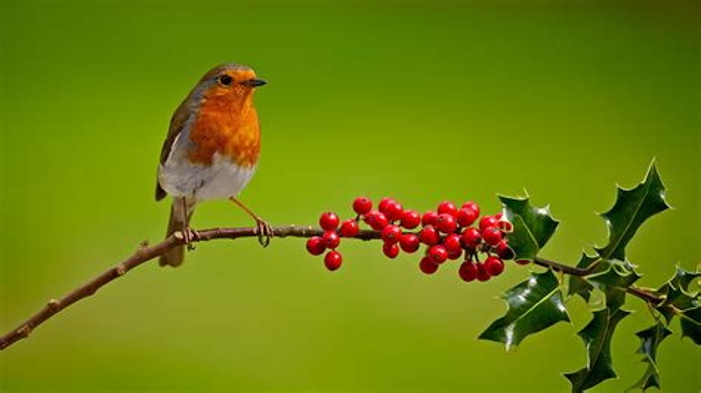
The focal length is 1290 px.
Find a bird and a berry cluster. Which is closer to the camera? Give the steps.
Bird: pixel (210, 151), depth ≈ 98.3 cm
Berry cluster: pixel (432, 234), depth ≈ 75.5 cm
Depths: 75.5 < 98.3
Answer: berry cluster
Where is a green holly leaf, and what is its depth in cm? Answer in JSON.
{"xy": [632, 213], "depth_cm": 74.7}
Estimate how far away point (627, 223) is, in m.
0.74
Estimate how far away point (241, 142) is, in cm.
98.9
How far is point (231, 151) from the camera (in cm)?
98.4
